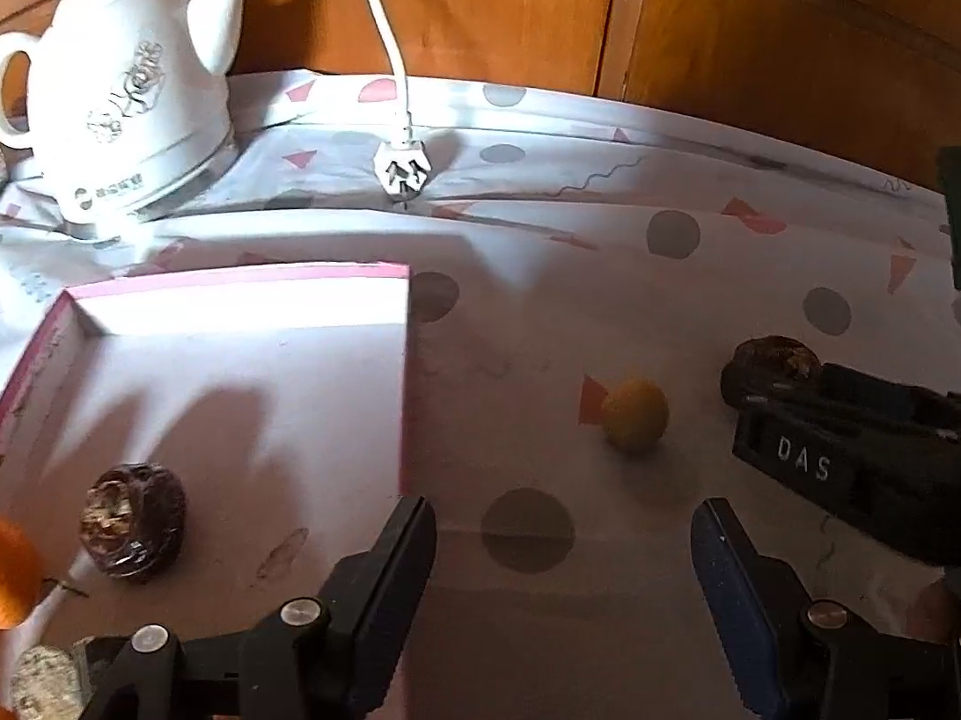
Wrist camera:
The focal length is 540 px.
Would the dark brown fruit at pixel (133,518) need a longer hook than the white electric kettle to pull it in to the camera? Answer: No
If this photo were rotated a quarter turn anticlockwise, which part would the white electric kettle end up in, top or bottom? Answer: Bottom
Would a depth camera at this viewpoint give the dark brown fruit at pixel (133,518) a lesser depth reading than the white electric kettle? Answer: Yes
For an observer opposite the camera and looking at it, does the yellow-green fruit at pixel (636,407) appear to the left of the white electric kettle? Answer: Yes
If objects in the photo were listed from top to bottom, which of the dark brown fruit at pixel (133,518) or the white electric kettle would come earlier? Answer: The white electric kettle
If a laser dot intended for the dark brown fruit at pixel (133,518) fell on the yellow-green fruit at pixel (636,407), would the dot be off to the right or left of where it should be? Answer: Right
